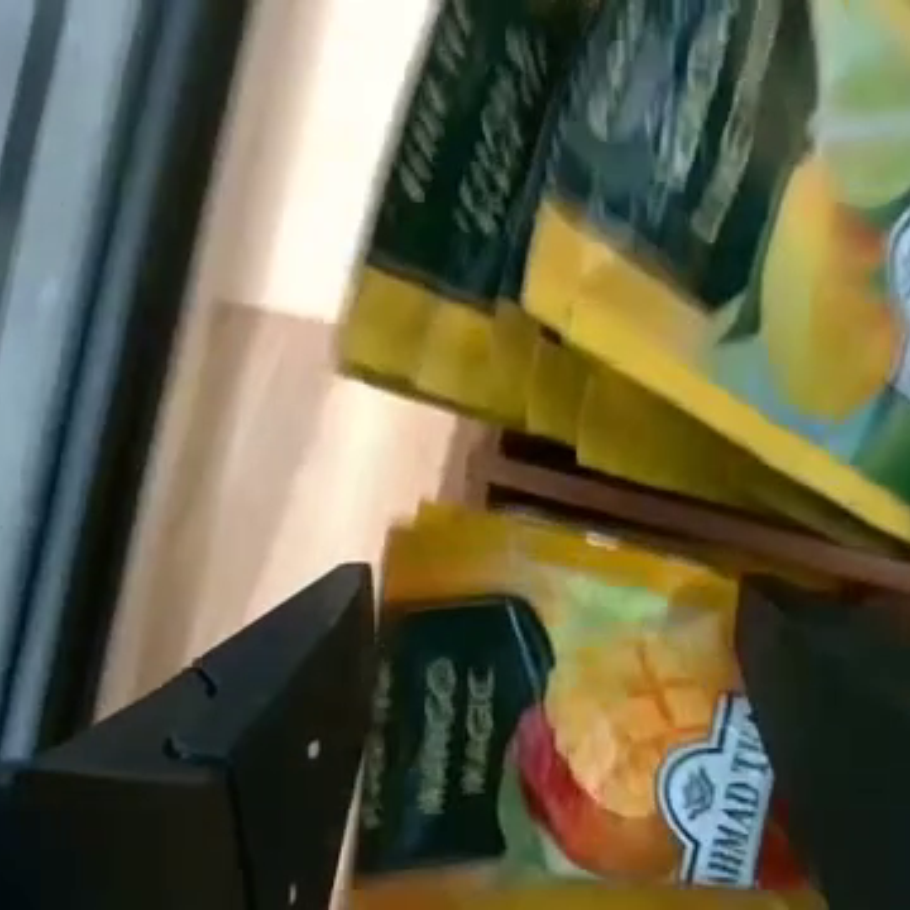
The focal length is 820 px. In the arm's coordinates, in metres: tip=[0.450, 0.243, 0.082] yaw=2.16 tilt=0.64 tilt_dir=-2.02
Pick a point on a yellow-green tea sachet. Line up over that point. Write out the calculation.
Yellow-green tea sachet: at (547, 734)
Spot straight below the gripper: (567, 605)
Gap right in the image: about -0.003 m
Gap up in the image: about -0.016 m
Image right, in the arm's axes = (cos(yaw), sin(yaw)) = (cos(2.16), sin(2.16)) = (-0.556, 0.831)
Image up, in the arm's axes = (-sin(yaw), cos(yaw)) = (-0.831, -0.556)
Move = gap right * image right + gap up * image up = -0.003 * (-0.556, 0.831) + (-0.016) * (-0.831, -0.556) = (0.015, 0.006) m
Target = tip + move = (0.450, 0.243) + (0.015, 0.006) = (0.465, 0.249) m
Distance to move = sqrt(0.015^2 + 0.006^2) = 0.016 m
Already lined up (within 0.02 m)? 0.016 < 0.02, so yes
